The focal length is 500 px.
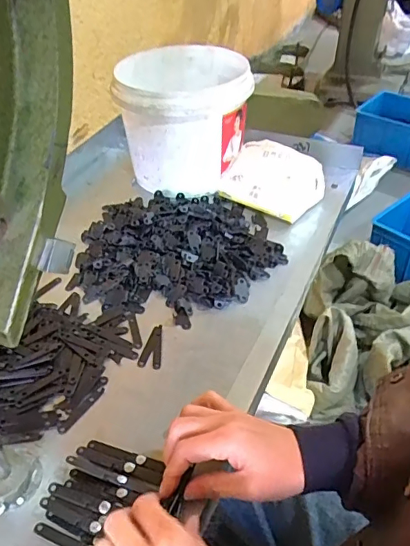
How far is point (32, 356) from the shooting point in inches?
19.01

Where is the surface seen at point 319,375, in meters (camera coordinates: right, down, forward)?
(0.313, 0.282, 1.374)

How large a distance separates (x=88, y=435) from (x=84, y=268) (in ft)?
0.731

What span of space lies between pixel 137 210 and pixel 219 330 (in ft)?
0.790

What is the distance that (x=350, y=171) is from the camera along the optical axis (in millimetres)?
746

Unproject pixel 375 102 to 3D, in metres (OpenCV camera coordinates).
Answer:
(0.853, -0.855, 2.521)

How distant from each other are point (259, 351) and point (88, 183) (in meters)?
0.403

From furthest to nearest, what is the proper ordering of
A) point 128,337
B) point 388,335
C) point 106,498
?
point 388,335, point 128,337, point 106,498

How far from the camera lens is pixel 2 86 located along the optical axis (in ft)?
0.897

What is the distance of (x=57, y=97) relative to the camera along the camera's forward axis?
10.79 inches

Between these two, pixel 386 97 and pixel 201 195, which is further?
pixel 386 97

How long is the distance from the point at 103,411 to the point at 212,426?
120mm

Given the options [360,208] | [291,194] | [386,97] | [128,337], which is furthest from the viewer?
[386,97]

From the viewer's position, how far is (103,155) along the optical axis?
812 millimetres

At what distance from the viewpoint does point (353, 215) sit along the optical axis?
6.402ft

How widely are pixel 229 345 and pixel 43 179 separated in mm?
282

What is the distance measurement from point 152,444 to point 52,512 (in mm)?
90

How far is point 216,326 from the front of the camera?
52.2 cm

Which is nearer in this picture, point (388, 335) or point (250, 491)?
point (250, 491)

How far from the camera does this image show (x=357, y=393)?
1.387m

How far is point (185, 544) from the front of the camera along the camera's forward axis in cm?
29.9

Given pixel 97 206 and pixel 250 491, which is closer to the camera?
pixel 250 491

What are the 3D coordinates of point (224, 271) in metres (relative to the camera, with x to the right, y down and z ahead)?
(0.022, -0.002, 0.572)
